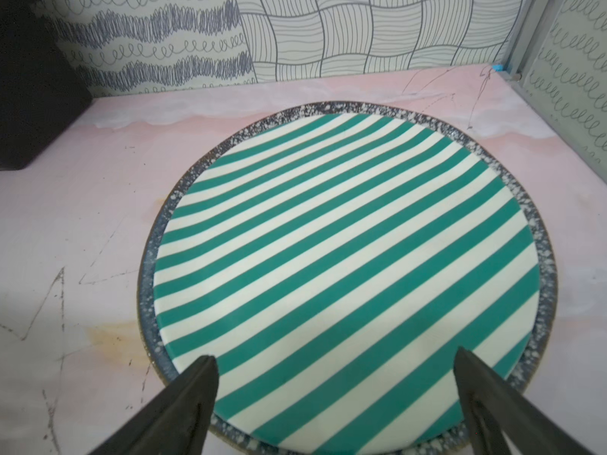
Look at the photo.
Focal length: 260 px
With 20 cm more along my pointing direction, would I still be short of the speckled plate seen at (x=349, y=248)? no
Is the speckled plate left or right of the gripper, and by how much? 1.1 cm right, roughly.
